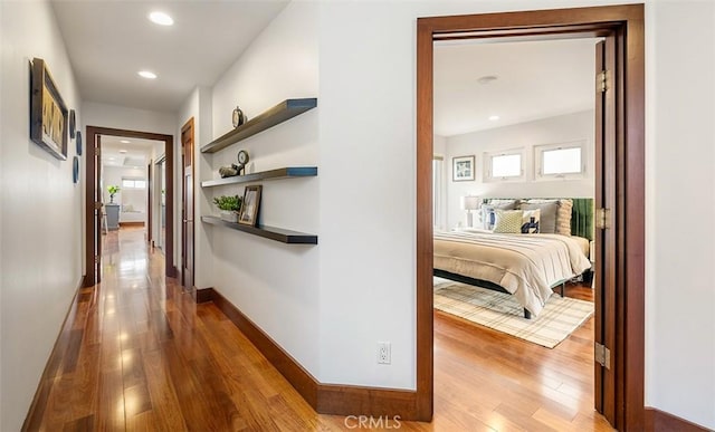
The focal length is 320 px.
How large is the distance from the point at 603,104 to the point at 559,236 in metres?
2.94

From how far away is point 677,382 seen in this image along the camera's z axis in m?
1.46

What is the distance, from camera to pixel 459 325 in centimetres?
285

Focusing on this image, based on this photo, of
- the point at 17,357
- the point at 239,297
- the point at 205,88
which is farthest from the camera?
the point at 205,88

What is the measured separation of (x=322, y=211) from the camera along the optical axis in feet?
5.49

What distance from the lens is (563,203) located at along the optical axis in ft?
14.8

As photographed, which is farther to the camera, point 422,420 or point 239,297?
point 239,297

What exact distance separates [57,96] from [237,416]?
7.56ft

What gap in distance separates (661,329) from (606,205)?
0.61 m

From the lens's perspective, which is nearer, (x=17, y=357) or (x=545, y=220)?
(x=17, y=357)

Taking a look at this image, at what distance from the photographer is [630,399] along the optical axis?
59.4 inches

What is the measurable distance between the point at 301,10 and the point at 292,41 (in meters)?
0.18

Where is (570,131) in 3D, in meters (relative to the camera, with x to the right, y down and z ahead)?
(3.14, -1.25, 4.74)

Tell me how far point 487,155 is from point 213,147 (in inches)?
185

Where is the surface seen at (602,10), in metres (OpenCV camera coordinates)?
(1.13, -0.95, 1.48)

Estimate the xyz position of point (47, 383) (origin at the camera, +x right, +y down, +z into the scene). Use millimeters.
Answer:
(-1785, 965, 1850)

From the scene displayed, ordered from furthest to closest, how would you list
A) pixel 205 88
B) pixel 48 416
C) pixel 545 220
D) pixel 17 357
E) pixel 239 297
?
pixel 545 220 → pixel 205 88 → pixel 239 297 → pixel 48 416 → pixel 17 357

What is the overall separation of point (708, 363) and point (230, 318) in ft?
10.3

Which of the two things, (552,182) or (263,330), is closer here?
(263,330)

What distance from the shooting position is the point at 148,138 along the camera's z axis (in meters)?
4.48

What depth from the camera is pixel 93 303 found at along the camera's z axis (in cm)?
343

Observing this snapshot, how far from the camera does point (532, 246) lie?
3.35 m

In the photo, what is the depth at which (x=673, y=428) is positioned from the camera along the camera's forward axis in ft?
4.78
